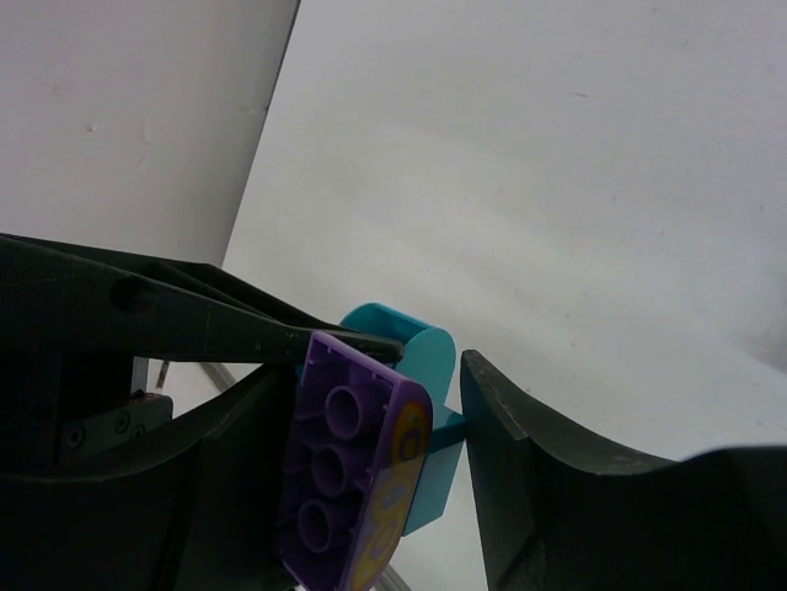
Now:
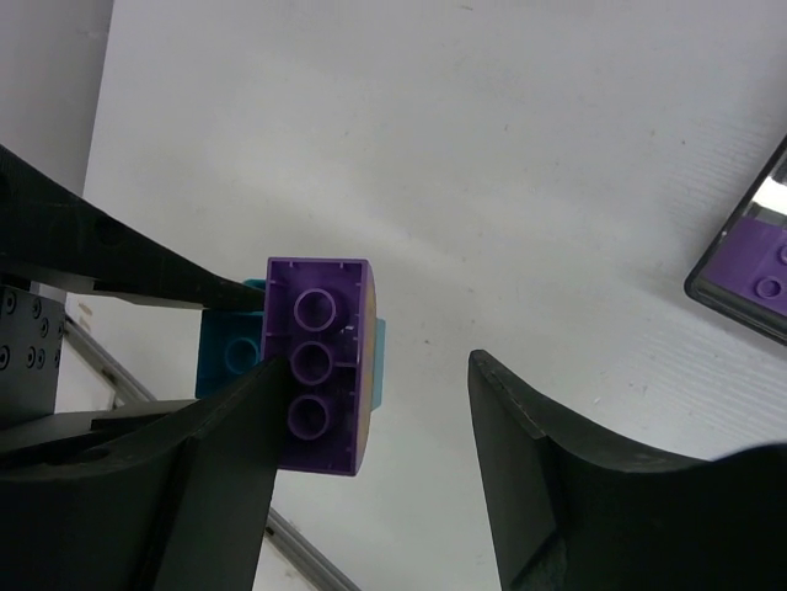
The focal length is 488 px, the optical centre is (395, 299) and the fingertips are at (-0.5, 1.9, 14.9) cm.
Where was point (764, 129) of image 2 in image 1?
out of view
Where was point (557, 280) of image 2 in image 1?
[660, 340]
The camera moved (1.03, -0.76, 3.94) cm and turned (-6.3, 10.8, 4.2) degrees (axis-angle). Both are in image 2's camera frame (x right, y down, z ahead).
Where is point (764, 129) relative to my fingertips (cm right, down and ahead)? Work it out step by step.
Same point in image 1: out of view, so can't triangulate
Estimated depth ≈ 22.9 cm
Right of the camera ≈ 17.6 cm
Down from the camera ≈ -8.1 cm
Offset = (right, down, depth) - fingertips = (17.6, -8.1, 22.9) - (-0.5, 1.9, 14.9) = (18.1, -10.0, 8.0) cm
Is that point where the fingertips would close? no
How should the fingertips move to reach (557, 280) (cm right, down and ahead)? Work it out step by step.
Same point in image 1: (660, 340)
Lens distortion: small, but the parallax is too slight for a reliable depth
Estimated depth ≈ 28.6 cm
Right of the camera = (x - centre x) × depth / focal length = (557 - 395) × 28.6 / 488 = 9.5 cm
Down from the camera = (y - centre y) × depth / focal length = (280 - 299) × 28.6 / 488 = -1.1 cm
Offset = (right, down, depth) - fingertips = (9.5, -1.1, 28.6) - (-0.5, 1.9, 14.9) = (10.0, -3.0, 13.7) cm
Is that point where the fingertips would close? no
